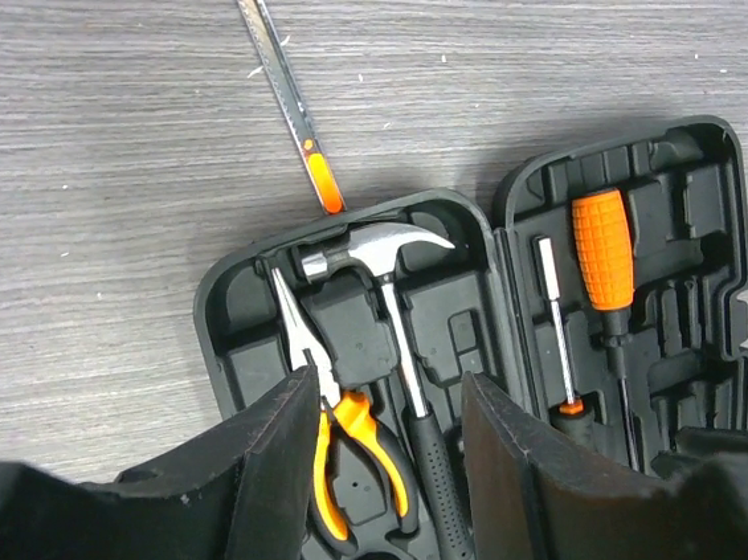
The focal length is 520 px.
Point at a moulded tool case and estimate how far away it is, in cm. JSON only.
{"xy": [477, 314], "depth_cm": 26.6}
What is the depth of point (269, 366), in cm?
24.2
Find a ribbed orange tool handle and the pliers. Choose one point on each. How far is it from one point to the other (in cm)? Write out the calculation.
Ribbed orange tool handle: at (600, 221), depth: about 26.7 cm
Pliers: at (350, 407), depth: about 26.0 cm
Offset across the image: about 15.9 cm
Depth offset = 26.7 - 26.0 = 0.7 cm
Distance = sqrt(offset across the image^2 + depth offset^2) = sqrt(15.9^2 + 0.7^2) = 15.9 cm
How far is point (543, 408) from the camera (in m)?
0.290
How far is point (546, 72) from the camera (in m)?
0.269
